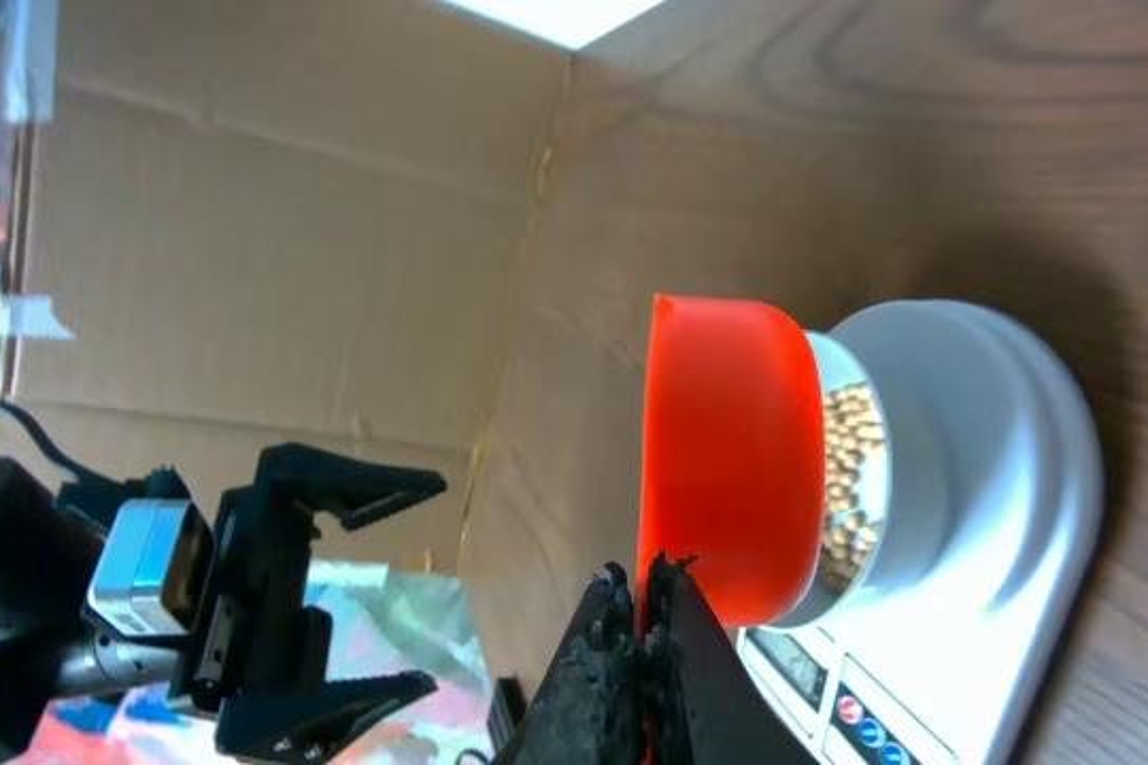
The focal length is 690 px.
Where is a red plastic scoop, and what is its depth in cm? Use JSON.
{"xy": [734, 477], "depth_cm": 11.0}
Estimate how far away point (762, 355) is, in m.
0.119
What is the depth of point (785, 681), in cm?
35.1
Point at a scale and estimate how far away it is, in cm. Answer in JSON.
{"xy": [898, 681], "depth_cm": 28.3}
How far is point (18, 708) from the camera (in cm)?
31.3
